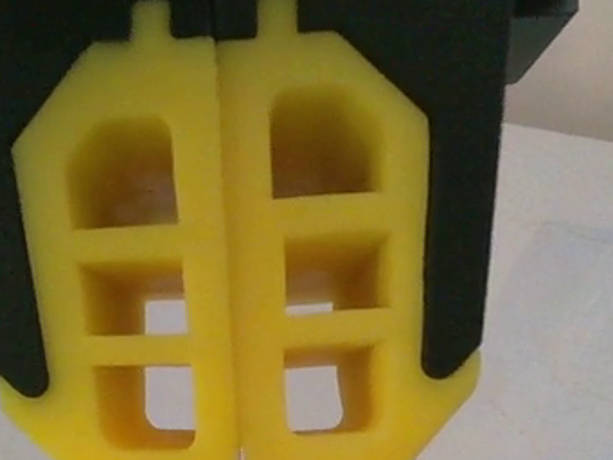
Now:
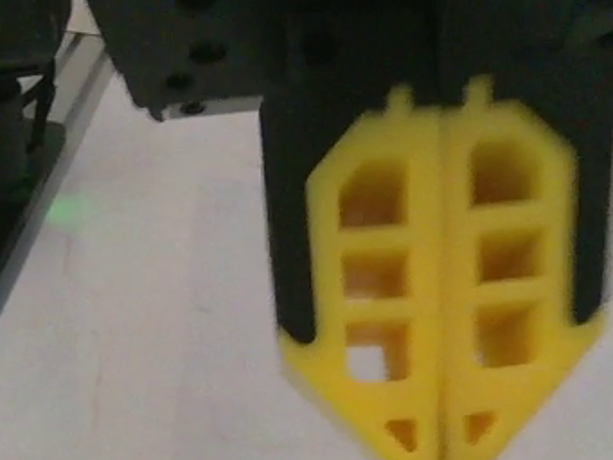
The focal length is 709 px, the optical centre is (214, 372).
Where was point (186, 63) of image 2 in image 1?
moved
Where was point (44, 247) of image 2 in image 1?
out of view
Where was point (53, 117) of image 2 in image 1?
out of view
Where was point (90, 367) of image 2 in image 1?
out of view
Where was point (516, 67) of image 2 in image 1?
moved
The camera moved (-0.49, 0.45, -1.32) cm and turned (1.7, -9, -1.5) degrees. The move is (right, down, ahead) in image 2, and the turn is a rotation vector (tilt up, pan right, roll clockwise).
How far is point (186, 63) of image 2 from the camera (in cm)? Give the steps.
In image 1: it moved, so can't triangulate
Depth: about 11.9 cm
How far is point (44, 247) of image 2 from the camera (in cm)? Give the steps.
In image 1: out of view, so can't triangulate
Depth: about 38.3 cm
